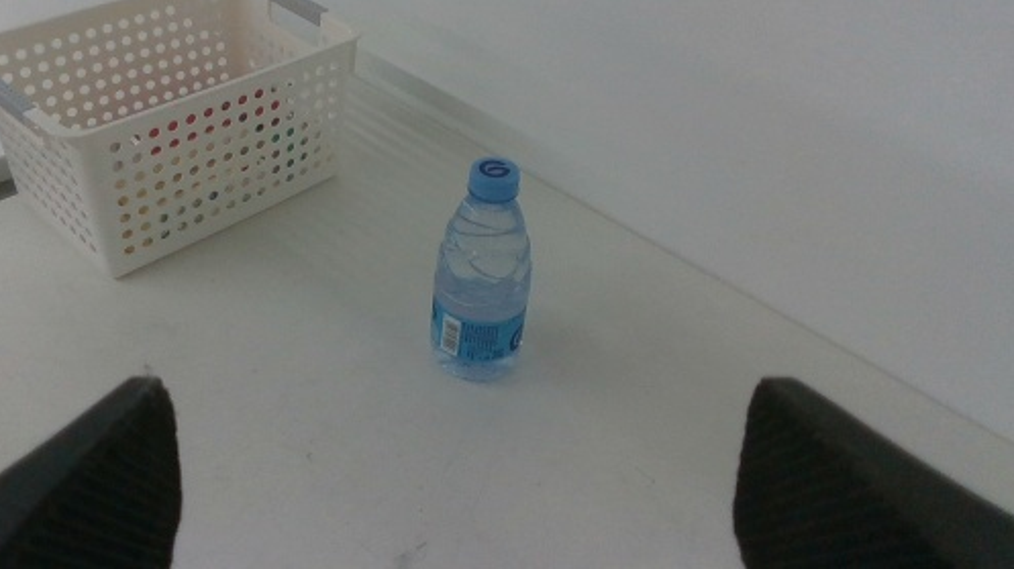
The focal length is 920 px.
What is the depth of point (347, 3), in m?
0.956
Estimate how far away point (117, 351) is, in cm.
64.3
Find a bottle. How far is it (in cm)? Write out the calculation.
Position in the image: (484, 255)
Endpoints: (438, 264), (529, 273)
Size in the image = sqrt((529 - 438)^2 + (273 - 264)^2) = 91 px
Actual size: about 5.9 cm
Depth = focal length * actual size / size in the image = 920 * 5.9 / 91 = 59.6 cm
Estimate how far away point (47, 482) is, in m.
0.088
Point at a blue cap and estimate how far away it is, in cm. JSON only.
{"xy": [494, 172], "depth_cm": 56.3}
